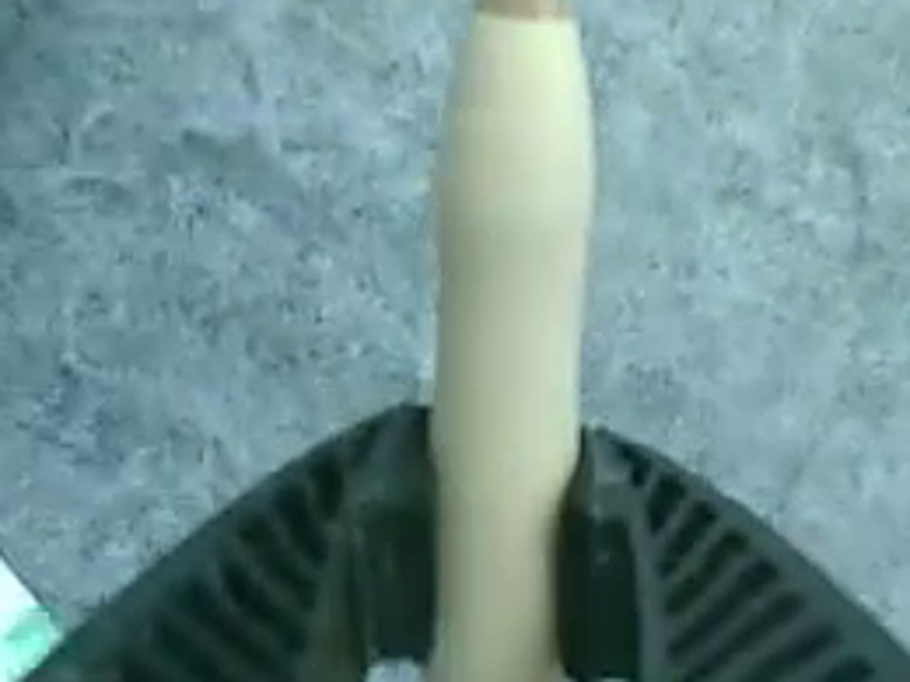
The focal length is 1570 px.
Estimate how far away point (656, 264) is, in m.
0.25
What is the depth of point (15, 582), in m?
0.21
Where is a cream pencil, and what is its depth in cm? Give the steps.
Location: (509, 169)
Opposite edges: (437, 464), (573, 468)
Apparent size = √((573 − 437)² + (468 − 464)²) = 136 px
Actual size ≈ 1.0 cm
Distance = focal length × actual size / apparent size = 1570 × 1.0 / 136 = 11.5 cm
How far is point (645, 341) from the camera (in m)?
0.24
